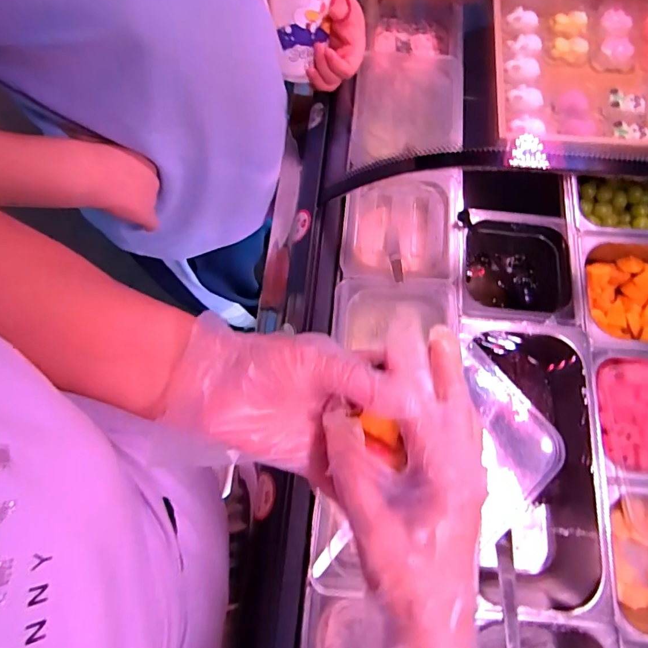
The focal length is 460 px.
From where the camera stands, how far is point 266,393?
11.00 inches

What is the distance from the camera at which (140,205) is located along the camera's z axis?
535 mm

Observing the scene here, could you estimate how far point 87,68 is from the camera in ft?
1.402

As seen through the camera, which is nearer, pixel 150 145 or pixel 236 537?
pixel 150 145

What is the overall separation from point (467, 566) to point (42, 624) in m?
0.197

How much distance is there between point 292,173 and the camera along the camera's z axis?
0.795 meters

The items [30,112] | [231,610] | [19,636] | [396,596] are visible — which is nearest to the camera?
[19,636]

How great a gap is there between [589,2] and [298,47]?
49.1 cm

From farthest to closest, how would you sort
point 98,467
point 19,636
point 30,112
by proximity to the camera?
point 30,112 > point 98,467 > point 19,636

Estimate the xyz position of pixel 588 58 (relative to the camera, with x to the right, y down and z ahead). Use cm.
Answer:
(42.4, -42.6, 66.1)

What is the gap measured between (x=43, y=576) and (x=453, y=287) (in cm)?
49.9

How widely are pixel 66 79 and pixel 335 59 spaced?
1.052ft

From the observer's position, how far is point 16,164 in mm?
445

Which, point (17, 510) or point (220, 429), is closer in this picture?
point (17, 510)

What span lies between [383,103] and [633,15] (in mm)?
435

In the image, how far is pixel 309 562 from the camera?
0.531 m

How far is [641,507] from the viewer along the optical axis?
1.830 ft

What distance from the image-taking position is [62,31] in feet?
1.263

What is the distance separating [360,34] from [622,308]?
1.771 feet

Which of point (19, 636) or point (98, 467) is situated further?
point (98, 467)

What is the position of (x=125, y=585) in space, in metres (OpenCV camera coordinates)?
(-0.107, 0.142, 0.275)

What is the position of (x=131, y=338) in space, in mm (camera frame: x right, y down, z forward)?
(-117, 7, 296)

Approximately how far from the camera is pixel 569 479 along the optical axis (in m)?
0.584
